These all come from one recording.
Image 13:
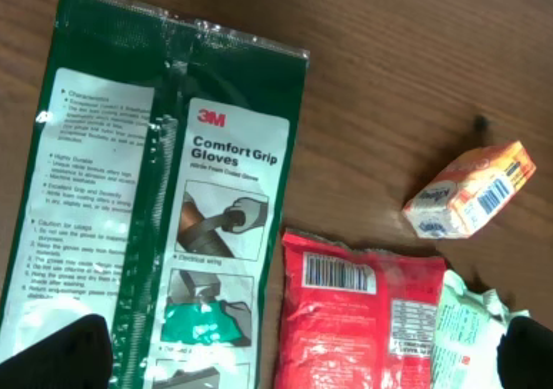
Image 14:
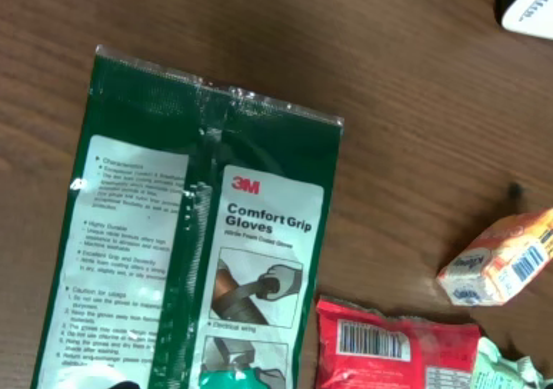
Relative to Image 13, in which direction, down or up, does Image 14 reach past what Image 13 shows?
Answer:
Up
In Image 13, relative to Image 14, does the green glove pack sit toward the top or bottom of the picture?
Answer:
Top
